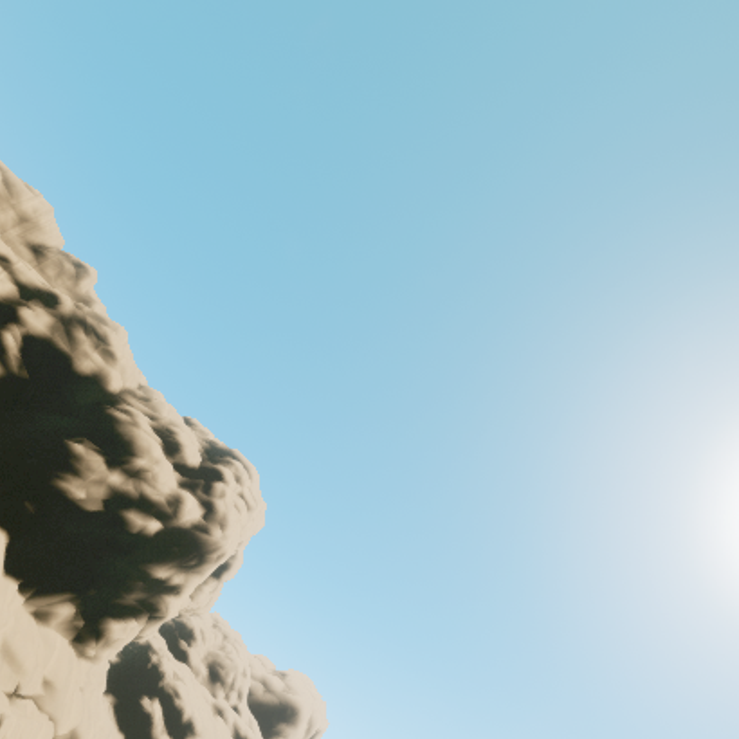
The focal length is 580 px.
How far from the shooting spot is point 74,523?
2541cm

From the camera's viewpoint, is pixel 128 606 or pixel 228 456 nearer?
pixel 128 606

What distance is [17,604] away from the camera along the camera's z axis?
21.8 metres

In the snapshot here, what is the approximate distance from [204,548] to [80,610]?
22.9 ft

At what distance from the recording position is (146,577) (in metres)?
28.1

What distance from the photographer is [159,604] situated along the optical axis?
28.6 metres

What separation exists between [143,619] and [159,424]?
11.4m

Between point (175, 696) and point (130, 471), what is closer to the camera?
point (130, 471)

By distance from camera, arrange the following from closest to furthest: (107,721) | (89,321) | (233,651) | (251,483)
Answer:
(107,721) → (89,321) → (251,483) → (233,651)

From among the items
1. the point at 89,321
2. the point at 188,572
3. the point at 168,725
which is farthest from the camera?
the point at 168,725

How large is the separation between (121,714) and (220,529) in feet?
74.0

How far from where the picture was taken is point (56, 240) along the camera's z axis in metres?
39.4

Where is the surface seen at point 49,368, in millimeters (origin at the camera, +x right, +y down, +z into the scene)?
(-18575, 22, 31451)

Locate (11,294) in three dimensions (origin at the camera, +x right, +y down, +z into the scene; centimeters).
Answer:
(-2052, -415, 3132)

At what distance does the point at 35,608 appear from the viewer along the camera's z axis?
76.6 feet

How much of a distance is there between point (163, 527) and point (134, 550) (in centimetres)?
192

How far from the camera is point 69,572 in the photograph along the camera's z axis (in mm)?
25045

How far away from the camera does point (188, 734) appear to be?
42.3m

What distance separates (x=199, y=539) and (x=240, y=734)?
105 ft

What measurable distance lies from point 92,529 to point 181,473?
673cm

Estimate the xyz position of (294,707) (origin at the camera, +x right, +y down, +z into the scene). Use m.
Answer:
(-10.19, 44.04, 69.99)

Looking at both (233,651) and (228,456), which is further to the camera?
(233,651)

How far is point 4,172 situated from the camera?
36.4 m
